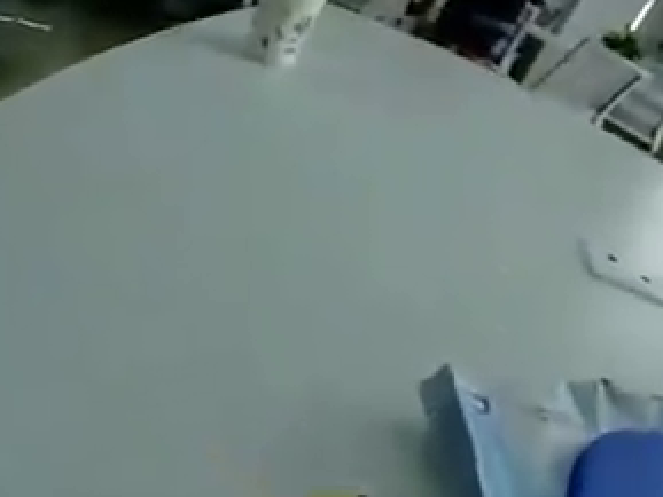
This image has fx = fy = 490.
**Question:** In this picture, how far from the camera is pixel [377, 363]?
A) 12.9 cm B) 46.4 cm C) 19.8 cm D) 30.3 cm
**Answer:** C

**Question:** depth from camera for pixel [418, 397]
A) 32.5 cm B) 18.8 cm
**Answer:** B

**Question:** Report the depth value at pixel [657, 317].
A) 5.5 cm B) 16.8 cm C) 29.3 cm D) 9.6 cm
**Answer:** C

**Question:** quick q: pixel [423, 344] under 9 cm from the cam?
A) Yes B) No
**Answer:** B

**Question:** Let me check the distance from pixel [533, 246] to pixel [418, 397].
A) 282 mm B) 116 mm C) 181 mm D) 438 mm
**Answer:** C

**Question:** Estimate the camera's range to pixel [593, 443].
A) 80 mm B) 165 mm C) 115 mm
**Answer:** B

